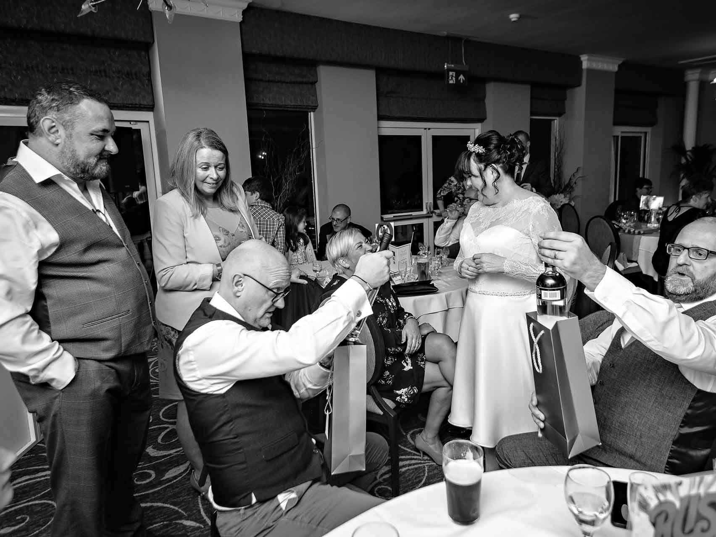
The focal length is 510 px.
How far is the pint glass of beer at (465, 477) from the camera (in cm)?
101.1
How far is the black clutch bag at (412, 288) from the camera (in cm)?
316.2
